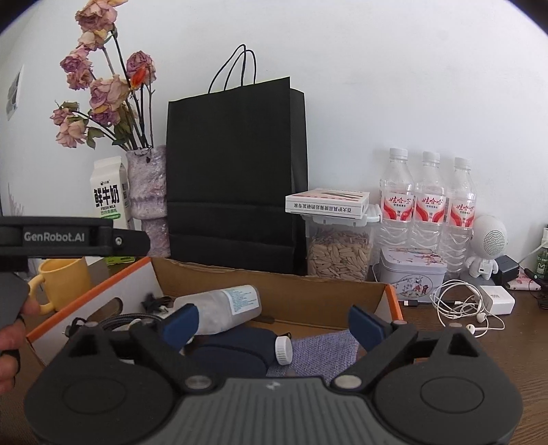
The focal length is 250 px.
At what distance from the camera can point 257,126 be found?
1.185 feet

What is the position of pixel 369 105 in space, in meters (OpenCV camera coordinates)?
(0.174, -0.259, 0.391)

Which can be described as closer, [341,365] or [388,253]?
[341,365]

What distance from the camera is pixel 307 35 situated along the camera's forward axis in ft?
1.215

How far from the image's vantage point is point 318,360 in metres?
0.217

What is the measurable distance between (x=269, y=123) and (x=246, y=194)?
0.121 meters

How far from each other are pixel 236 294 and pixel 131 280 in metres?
0.162

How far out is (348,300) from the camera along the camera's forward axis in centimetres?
28.3

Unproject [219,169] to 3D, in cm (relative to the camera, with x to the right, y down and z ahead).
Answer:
(-9.3, -13.2, 41.0)

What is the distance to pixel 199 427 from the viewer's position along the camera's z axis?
0.129ft

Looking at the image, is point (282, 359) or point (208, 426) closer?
point (208, 426)

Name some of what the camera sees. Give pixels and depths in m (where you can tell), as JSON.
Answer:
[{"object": "dark counter", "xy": [522, 348]}, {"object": "dark pouch", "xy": [226, 356], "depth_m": 0.196}, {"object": "charger", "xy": [497, 300]}, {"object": "box", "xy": [308, 291], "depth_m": 0.293}, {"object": "clear bottle", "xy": [226, 308]}]

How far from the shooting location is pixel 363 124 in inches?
16.02

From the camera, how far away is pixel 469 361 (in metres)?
0.052

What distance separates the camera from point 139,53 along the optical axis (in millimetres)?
302

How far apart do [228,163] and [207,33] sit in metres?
0.368

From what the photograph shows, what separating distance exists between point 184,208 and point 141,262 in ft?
0.522
